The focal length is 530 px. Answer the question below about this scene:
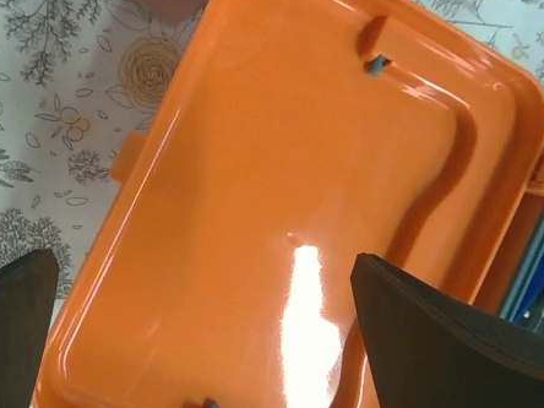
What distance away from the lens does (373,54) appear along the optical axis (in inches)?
9.17

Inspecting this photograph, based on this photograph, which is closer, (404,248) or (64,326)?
(64,326)

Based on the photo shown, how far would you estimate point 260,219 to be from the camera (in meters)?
0.232

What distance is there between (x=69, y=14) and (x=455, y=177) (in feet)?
0.666

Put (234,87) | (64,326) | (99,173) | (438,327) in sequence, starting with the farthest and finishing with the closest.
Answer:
1. (99,173)
2. (234,87)
3. (64,326)
4. (438,327)

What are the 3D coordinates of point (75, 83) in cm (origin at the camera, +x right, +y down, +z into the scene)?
(-10.2, -6.2, 26.2)

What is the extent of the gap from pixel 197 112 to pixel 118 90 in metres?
0.078

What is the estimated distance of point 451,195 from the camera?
9.67 inches

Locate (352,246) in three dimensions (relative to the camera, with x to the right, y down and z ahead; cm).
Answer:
(3.5, 1.9, 24.4)

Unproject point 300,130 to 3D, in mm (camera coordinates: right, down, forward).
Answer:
(12, -32, 234)

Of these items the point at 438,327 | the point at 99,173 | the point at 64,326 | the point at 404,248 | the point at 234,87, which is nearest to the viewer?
the point at 438,327

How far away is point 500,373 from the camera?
0.258ft

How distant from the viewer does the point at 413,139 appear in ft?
0.808

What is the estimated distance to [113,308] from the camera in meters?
0.215

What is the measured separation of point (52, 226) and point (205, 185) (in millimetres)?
100

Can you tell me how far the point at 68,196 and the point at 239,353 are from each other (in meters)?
0.122

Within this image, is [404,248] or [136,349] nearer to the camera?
[136,349]

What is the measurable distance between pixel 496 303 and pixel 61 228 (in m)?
0.212

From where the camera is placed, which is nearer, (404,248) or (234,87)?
(234,87)

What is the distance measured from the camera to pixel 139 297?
8.60 inches

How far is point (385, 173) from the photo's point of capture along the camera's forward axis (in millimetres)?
245

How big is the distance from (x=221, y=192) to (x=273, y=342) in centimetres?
7.1

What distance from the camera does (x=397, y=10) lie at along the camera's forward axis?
0.224 meters
